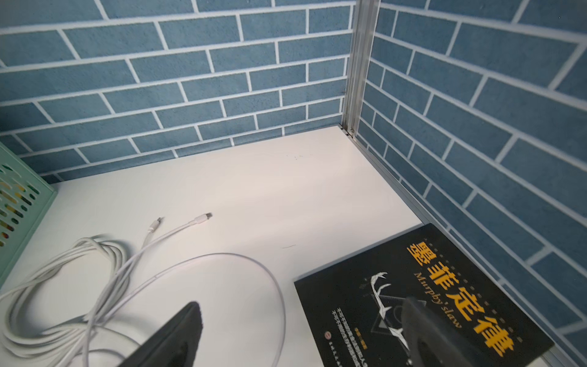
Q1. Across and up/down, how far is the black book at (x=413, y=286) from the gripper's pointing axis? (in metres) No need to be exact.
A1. It's 0.13 metres right and 0.11 metres down in the gripper's frame.

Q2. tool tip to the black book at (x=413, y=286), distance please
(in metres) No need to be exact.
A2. The gap is 0.21 metres.

